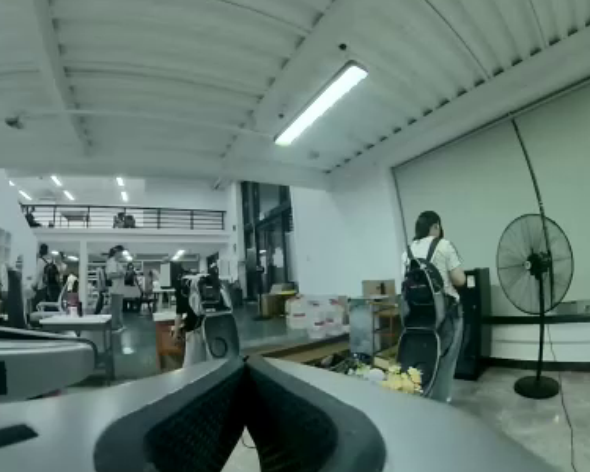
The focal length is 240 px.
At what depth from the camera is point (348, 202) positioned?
393.5cm

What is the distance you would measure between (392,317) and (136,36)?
3381mm

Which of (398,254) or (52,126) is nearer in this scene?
(52,126)

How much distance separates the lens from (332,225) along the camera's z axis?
13.883ft

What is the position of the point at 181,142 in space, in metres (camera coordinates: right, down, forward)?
(-1.357, -1.176, 2.592)

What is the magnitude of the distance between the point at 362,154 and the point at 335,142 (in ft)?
1.997

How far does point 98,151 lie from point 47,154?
26.33 inches

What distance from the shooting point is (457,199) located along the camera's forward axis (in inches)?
106.18

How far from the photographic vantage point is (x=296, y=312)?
368.6 cm

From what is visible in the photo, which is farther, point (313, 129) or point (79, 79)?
point (313, 129)

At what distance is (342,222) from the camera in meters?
4.041

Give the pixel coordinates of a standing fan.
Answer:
[535, 269]

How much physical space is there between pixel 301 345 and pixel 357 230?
1926 mm

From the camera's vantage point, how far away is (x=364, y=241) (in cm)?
366.9

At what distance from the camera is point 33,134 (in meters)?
1.553

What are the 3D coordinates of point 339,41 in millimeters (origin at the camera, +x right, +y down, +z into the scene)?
(396, -1477, 1562)

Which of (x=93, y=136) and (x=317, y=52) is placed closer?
(x=317, y=52)

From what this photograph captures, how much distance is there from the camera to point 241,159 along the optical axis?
3.237 meters
